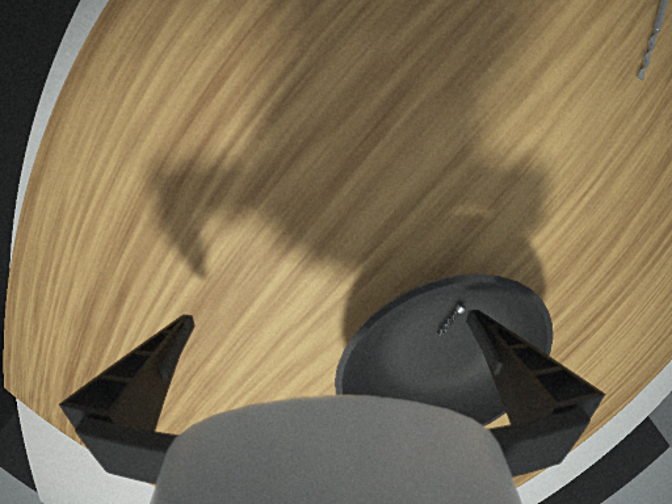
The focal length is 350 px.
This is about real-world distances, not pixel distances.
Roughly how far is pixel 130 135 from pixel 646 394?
1.355 ft

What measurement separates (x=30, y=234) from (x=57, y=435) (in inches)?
8.14

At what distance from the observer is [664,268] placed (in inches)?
5.97

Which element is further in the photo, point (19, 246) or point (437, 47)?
point (19, 246)

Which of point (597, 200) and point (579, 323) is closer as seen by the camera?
point (597, 200)

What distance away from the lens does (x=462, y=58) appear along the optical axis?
11.0 centimetres

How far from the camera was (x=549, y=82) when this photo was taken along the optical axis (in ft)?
0.37

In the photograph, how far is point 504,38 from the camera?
106 mm

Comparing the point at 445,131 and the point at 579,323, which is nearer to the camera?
the point at 445,131

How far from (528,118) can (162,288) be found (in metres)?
0.17

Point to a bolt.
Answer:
[452,318]

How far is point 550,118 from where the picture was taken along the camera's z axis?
0.389 feet

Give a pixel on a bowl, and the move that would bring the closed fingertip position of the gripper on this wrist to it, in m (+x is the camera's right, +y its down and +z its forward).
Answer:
[435, 358], offset (0.051, 0.026, 0.032)

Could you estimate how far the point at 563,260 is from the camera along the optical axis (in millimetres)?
146

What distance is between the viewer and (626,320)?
166 millimetres

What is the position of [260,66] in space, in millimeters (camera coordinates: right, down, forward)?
(-27, -66, 110)

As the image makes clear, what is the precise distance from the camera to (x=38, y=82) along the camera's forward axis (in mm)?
759

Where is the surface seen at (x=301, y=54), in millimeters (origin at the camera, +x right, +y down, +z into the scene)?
(-12, -70, 109)

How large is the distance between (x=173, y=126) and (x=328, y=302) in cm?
9.7
